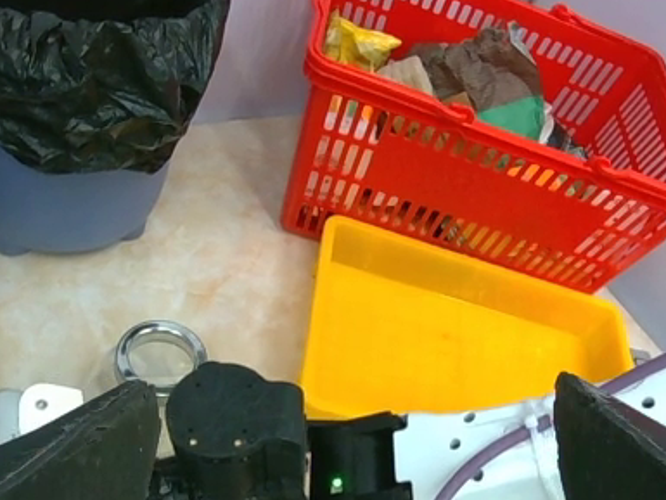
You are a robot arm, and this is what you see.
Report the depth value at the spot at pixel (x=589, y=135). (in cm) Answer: 94.7 cm
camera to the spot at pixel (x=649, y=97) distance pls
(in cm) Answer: 85.1 cm
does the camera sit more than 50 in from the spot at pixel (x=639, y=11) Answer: nope
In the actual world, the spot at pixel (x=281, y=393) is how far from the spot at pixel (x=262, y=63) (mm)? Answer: 629 mm
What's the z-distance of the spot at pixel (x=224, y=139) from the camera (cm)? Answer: 86.9 cm
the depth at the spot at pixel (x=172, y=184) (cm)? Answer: 78.8 cm
